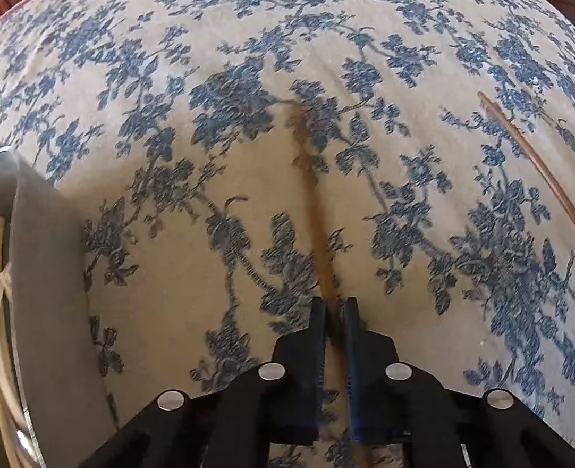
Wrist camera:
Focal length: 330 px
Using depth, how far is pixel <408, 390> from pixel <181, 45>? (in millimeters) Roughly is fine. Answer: about 241 millimeters
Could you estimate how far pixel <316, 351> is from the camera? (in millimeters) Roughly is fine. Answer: about 90 millimeters
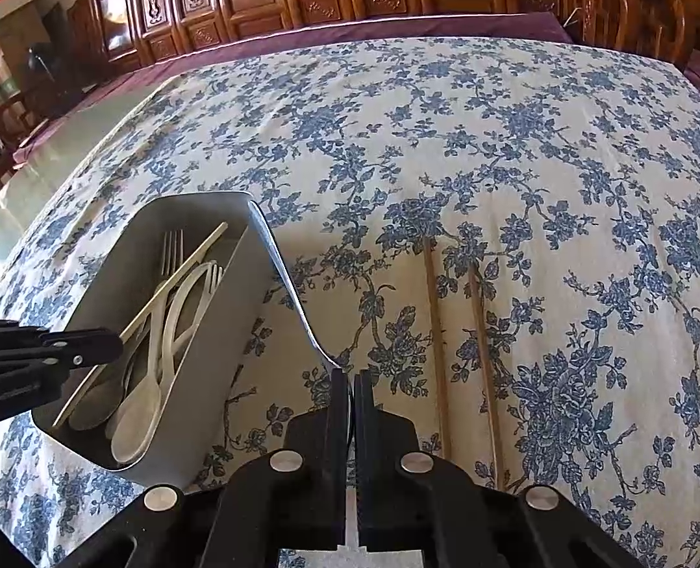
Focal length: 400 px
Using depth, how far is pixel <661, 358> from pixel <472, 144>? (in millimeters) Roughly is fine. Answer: about 250 millimeters
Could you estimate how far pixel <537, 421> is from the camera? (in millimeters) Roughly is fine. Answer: about 193 millimeters
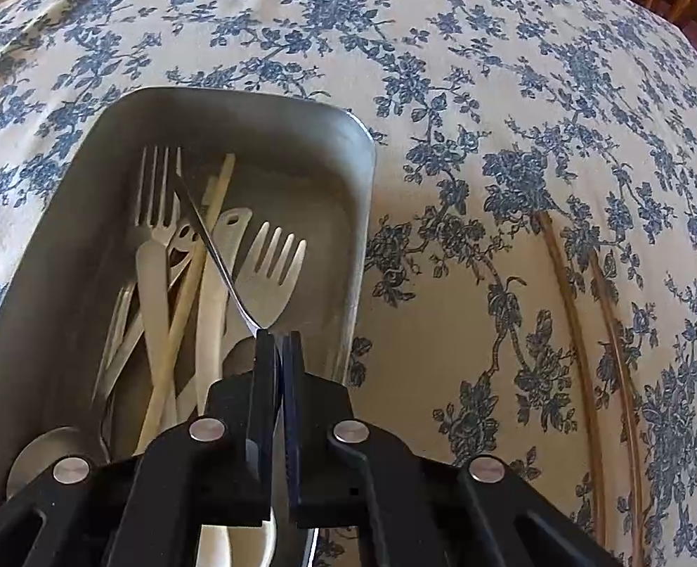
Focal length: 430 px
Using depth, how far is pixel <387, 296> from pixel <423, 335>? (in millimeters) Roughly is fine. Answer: about 24 millimeters
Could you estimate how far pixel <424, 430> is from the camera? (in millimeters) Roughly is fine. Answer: about 174 millimeters
